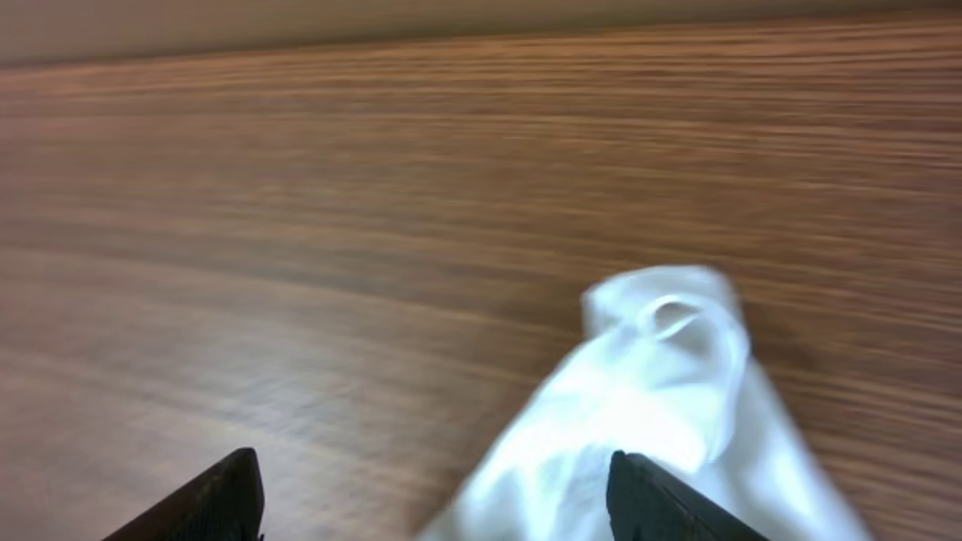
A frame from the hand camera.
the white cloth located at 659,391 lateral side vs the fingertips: Right
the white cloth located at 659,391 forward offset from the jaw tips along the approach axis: 0.019 m
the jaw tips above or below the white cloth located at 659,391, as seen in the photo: Below
